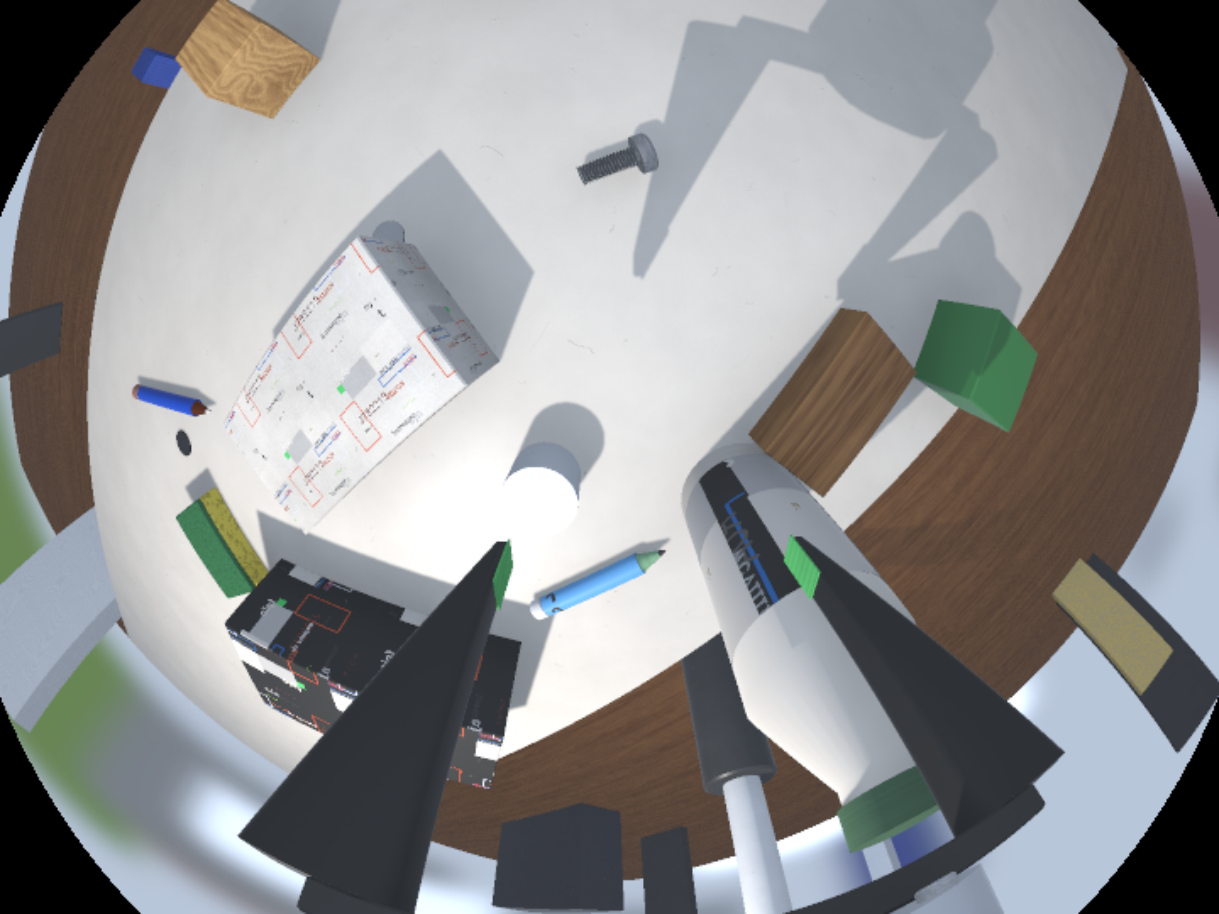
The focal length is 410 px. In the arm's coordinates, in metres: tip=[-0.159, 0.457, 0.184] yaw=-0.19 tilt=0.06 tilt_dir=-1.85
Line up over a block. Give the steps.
Block: at (833, 400)
Going straight down, the gripper lands at: (631, 434)
Gap right in the image ≈ 0.095 m
Gap up in the image ≈ 0.029 m
Image right, in the arm's axes = (cos(yaw), sin(yaw)) = (cos(-0.19), sin(-0.19)) = (0.982, -0.189)
Image up, in the arm's axes = (-sin(yaw), cos(yaw)) = (0.189, 0.982)
Move = gap right × image right + gap up × image up = 0.095 × (0.982, -0.189) + 0.029 × (0.189, 0.982) = (0.099, 0.011) m
Goal = tip + move = (-0.159, 0.457) + (0.099, 0.011) = (-0.060, 0.468) m
Distance to move = √(0.099² + 0.011²) = 0.100 m
Lined up before the move (within 0.02 m)? 0.100 ≥ 0.02, so no
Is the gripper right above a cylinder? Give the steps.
Cylinder: at (542, 490)
Going straight down, the gripper lands at: (631, 434)
Gap right in the image ≈ -0.042 m
Gap up in the image ≈ -0.016 m
Image right, in the arm's axes = (cos(yaw), sin(yaw)) = (cos(-0.19), sin(-0.19)) = (0.982, -0.189)
Image up, in the arm's axes = (-sin(yaw), cos(yaw)) = (0.189, 0.982)
Move = gap right × image right + gap up × image up = -0.042 × (0.982, -0.189) + (-0.016) × (0.189, 0.982) = (-0.044, -0.008) m
Goal = tip + move = (-0.159, 0.457) + (-0.044, -0.008) = (-0.203, 0.449) m
Distance to move = √((-0.044)² + (-0.008)²) = 0.045 m
Lined up (within 0.02 m)? 0.045 ≥ 0.02, so no
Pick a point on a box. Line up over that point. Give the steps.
Box: at (354, 376)
Going straight down, the gripper lands at: (631, 434)
Gap right in the image ≈ -0.113 m
Gap up in the image ≈ 0.044 m
Image right, in the arm's axes = (cos(yaw), sin(yaw)) = (cos(-0.19), sin(-0.19)) = (0.982, -0.189)
Image up, in the arm's axes = (-sin(yaw), cos(yaw)) = (0.189, 0.982)
Move = gap right × image right + gap up × image up = -0.113 × (0.982, -0.189) + 0.044 × (0.189, 0.982) = (-0.103, 0.065) m
Goal = tip + move = (-0.159, 0.457) + (-0.103, 0.065) = (-0.262, 0.522) m
Distance to move = √((-0.103)² + 0.065²) = 0.122 m
Lined up before the move (within 0.02 m)? 0.122 ≥ 0.02, so no
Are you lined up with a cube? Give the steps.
Cube: at (976, 361)
Going straight down, the gripper lands at: (631, 434)
Gap right in the image ≈ 0.174 m
Gap up in the image ≈ 0.061 m
Image right, in the arm's axes = (cos(yaw), sin(yaw)) = (cos(-0.19), sin(-0.19)) = (0.982, -0.189)
Image up, in the arm's axes = (-sin(yaw), cos(yaw)) = (0.189, 0.982)
Move = gap right × image right + gap up × image up = 0.174 × (0.982, -0.189) + 0.061 × (0.189, 0.982) = (0.182, 0.027) m
Goal = tip + move = (-0.159, 0.457) + (0.182, 0.027) = (0.023, 0.484) m
Distance to move = √(0.182² + 0.027²) = 0.184 m
Lined up (within 0.02 m)? 0.184 ≥ 0.02, so no
